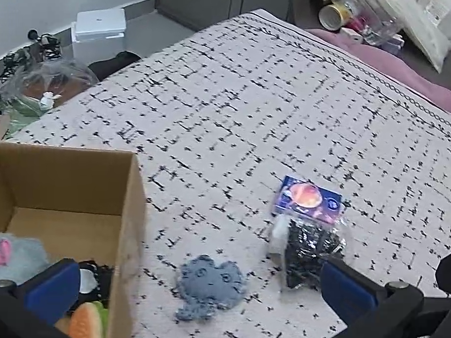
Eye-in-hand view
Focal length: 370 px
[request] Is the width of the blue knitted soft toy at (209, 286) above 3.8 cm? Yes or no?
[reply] yes
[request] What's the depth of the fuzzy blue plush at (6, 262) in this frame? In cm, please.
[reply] 26.9 cm
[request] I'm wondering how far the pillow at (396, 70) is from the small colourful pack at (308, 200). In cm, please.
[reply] 44.9 cm
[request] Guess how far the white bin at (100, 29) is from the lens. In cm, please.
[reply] 124.5 cm
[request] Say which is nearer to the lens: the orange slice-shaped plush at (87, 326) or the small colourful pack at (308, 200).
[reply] the orange slice-shaped plush
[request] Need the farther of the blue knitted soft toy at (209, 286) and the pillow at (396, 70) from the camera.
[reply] the pillow
